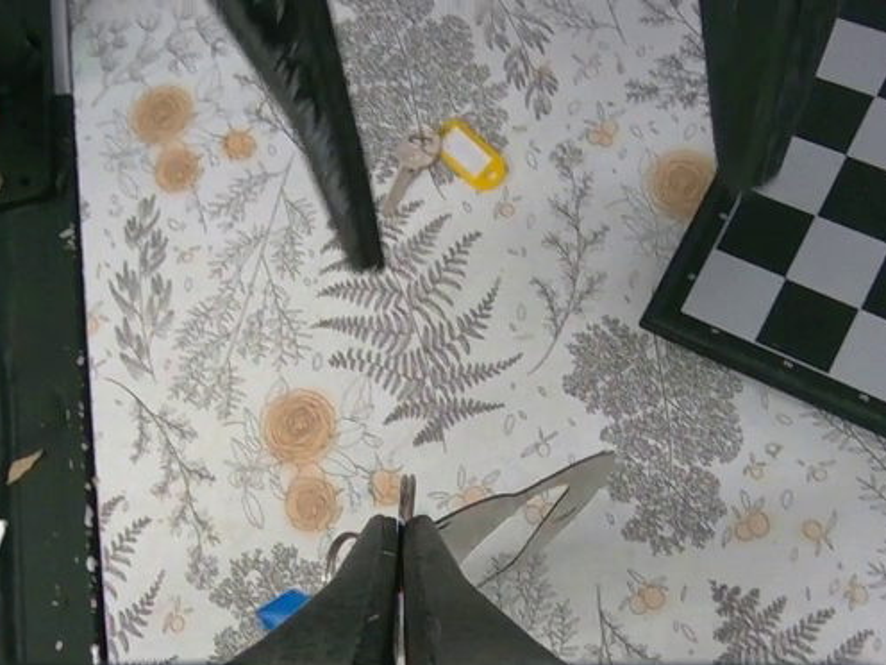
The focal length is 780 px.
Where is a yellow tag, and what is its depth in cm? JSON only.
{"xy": [468, 156], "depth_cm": 41.9}
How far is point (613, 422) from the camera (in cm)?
38.0
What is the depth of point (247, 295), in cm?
42.4
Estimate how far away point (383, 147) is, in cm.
43.3
